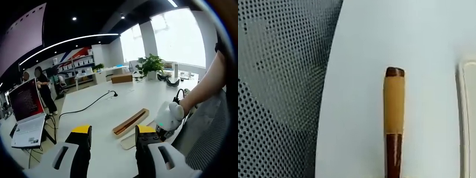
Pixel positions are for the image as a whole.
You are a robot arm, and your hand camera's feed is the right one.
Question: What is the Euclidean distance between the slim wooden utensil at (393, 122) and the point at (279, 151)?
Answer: around 9.4 cm

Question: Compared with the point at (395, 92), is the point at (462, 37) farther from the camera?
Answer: yes

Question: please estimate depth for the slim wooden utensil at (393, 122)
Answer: around 12.9 cm

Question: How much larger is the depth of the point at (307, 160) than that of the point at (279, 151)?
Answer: around 2.6 cm

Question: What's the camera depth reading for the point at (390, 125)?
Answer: around 12.9 cm

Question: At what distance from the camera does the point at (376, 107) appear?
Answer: around 14.5 cm

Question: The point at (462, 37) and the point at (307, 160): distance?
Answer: around 19.7 cm

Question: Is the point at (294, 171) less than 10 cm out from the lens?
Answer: no

